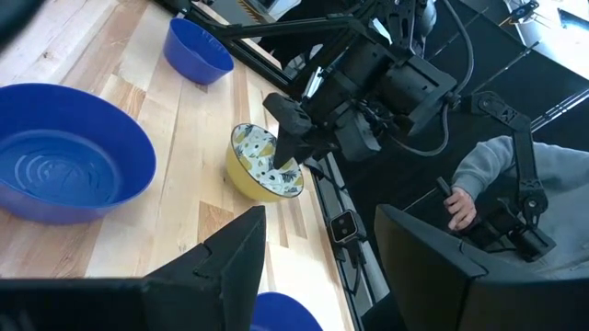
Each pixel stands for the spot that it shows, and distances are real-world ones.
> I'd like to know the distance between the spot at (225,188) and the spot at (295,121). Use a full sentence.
A string stretched from the spot at (225,188) to the spot at (295,121) would measure 0.136 m.
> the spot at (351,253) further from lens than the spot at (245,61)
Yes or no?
No.
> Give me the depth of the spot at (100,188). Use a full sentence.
The camera is separated from the spot at (100,188) by 0.270 m.
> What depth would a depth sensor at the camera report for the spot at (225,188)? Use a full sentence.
The camera's distance to the spot at (225,188) comes out to 0.395 m.
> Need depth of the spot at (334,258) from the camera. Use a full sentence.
The spot at (334,258) appears at a camera distance of 0.471 m.
